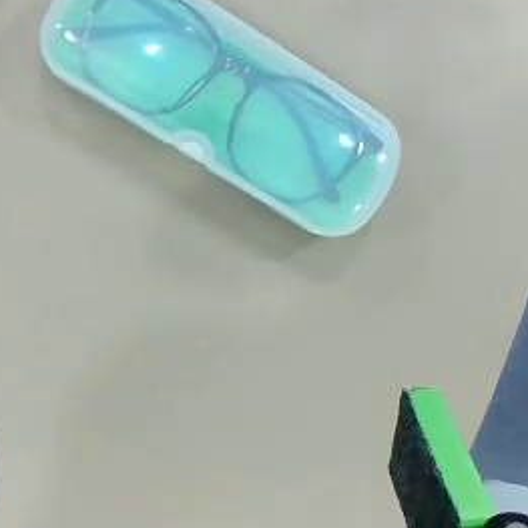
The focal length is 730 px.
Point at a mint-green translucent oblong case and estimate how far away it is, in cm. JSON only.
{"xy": [143, 45], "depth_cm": 28.9}
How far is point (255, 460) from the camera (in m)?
0.321
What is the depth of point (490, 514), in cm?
9.7
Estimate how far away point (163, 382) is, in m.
0.311
